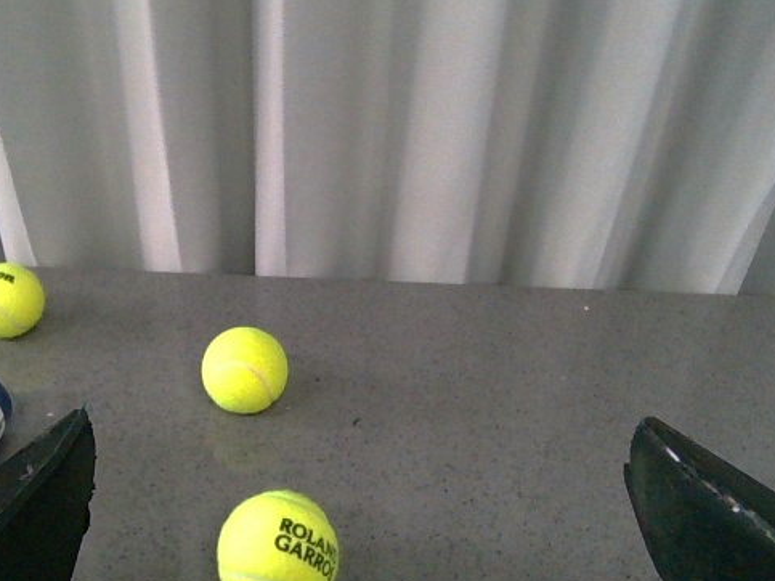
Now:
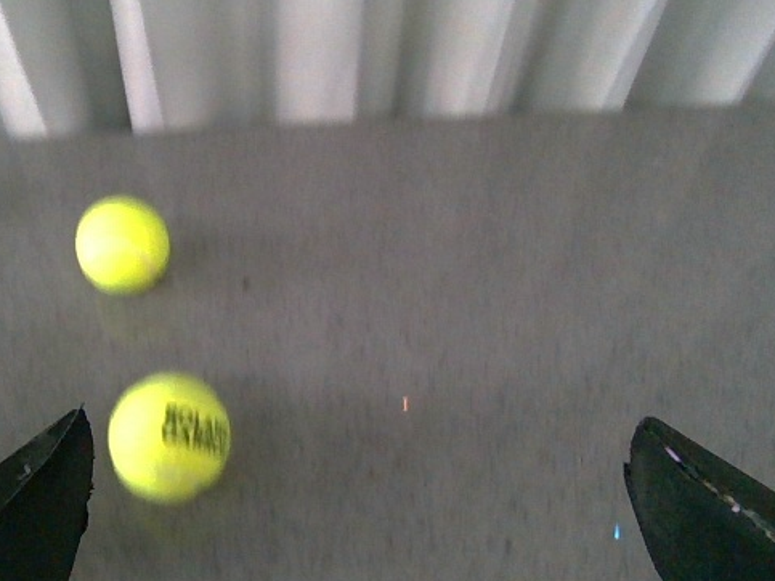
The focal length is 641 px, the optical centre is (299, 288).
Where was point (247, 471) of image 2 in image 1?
out of view
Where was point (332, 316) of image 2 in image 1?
[441, 462]
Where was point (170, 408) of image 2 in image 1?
[286, 519]
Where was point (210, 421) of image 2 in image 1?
[322, 540]
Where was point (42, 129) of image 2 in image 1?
[177, 266]
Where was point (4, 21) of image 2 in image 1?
[165, 172]
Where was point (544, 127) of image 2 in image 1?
[656, 305]
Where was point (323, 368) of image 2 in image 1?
[431, 511]
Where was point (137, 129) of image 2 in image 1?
[260, 274]
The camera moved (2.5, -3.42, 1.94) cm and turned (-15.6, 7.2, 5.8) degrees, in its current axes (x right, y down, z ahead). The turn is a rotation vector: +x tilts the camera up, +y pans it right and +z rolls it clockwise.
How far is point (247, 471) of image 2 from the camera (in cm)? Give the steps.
In image 1: out of view, so can't triangulate
Depth by eye ≈ 39.2 cm
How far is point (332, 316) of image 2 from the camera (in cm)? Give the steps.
In image 1: (441, 462)
Lens distortion: small
Corrected for the turn = (441, 462) rotated by (15.6, -7.2, -5.8) degrees = (362, 271)
Disparity in y = 271 - 316 = -45 px
Pixels from centre = 271 - 288 = -17 px
Depth = (focal length · move down - pixels from centre · move ahead) / disparity = (641 · (-3.42) - (-17) · 1.94) / (-45) = (-2192.22 - (-32.98)) / (-45) = -2159.24 / (-45) = 48.0 cm
